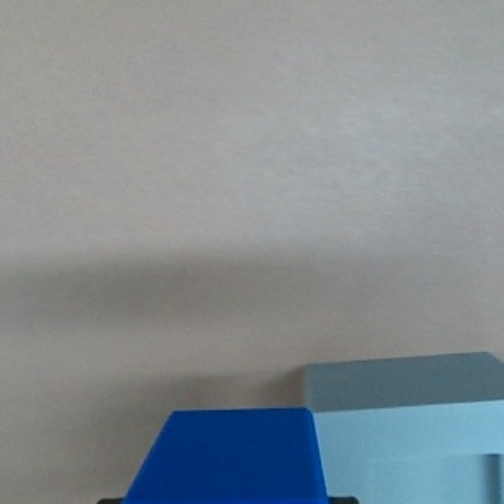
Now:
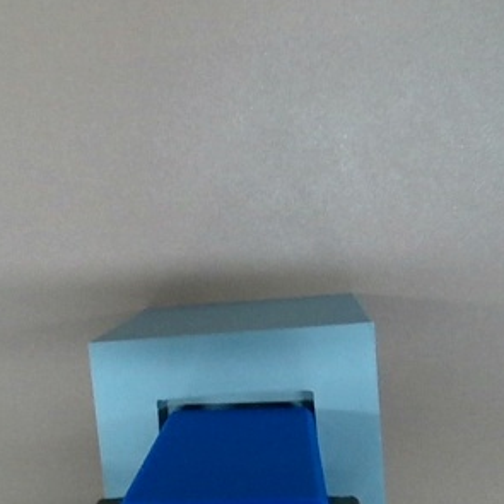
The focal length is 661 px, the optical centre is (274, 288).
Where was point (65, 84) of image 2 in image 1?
[235, 165]
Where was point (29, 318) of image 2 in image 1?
[195, 372]
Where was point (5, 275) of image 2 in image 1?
[174, 334]
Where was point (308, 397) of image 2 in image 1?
[492, 458]
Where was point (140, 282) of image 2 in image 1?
[297, 341]
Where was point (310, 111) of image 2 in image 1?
[452, 193]
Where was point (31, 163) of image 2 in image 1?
[201, 234]
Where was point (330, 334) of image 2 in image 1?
out of view
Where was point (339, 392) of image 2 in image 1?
out of view
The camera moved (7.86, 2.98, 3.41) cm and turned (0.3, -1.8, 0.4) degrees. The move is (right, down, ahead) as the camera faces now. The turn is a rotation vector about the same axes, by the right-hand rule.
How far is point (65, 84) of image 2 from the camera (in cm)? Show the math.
In image 1: (235, 165)
Lens distortion: small
Corrected for the turn = (235, 165) rotated by (-0.3, 1.8, -0.4) degrees = (255, 169)
Shift in x = 255 - 65 = 190 px
Pixels from centre = 255 - 274 = -19 px
Depth = (focal length * move right - pixels from centre * move ahead) / shift = (661 * 7.86 - (-19) * 3.41) / 190 = (5195.46 - (-64.79)) / 190 = 5260.25 / 190 = 27.7 cm
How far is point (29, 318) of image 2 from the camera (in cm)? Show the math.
In image 1: (195, 372)
Lens distortion: small
Corrected for the turn = (195, 372) rotated by (-0.3, 1.8, -0.4) degrees = (217, 376)
Shift in x = 217 - 29 = 188 px
Pixels from centre = 217 - 274 = -57 px
Depth = (focal length * move right - pixels from centre * move ahead) / shift = (661 * 7.86 - (-57) * 3.41) / 188 = (5195.46 - (-194.37)) / 188 = 5389.83 / 188 = 28.7 cm
